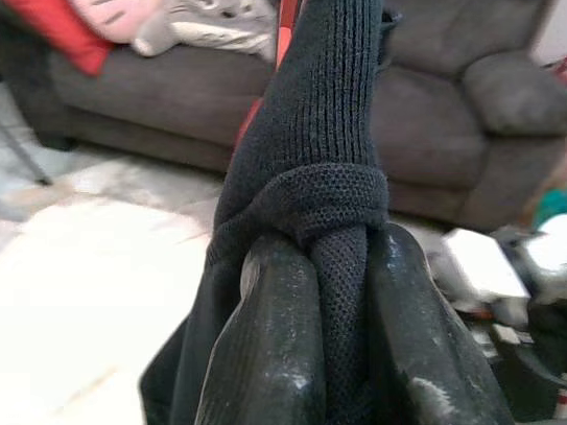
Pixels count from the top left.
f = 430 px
Need the farther of the surface at [38, 339] and the surface at [329, 176] from the camera.
Answer: surface at [38, 339]
The surface at [360, 144] — depth (centimetres)? Leave out the unit.
Answer: 8.1
Give me the range from the camera to the surface at [60, 270]. Answer in centimetres. Leave out the unit.
Answer: 116.3
Can you measure the surface at [94, 372] to the surface at [60, 270] (centimetres)? Leave out the unit.
Answer: 34.4
Tell me the distance from the viewpoint to the surface at [94, 372]. Answer in centimetres. Leave out the unit.
Answer: 95.0
